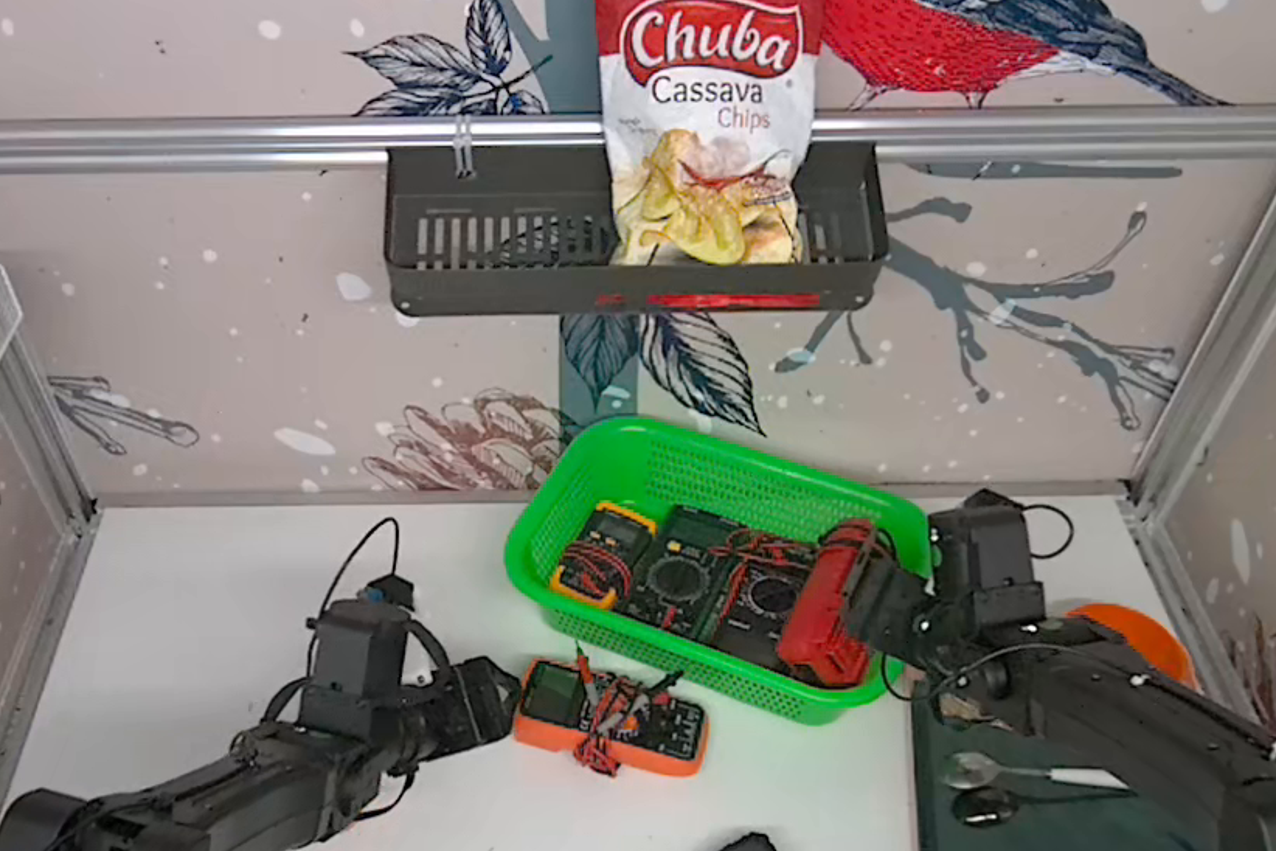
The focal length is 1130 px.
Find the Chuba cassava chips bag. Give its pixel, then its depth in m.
(711, 154), 0.851 m
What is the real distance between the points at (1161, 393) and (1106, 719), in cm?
73.0
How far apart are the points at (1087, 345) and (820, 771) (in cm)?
54.4
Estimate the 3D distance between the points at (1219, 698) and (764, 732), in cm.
45.9
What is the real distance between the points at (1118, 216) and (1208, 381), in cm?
20.7
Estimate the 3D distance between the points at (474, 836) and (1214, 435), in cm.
86.3
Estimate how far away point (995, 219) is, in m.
1.057
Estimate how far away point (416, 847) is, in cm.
97.0
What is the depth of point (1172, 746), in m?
0.574
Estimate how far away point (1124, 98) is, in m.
0.960
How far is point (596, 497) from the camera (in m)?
1.176
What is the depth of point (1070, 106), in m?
0.970
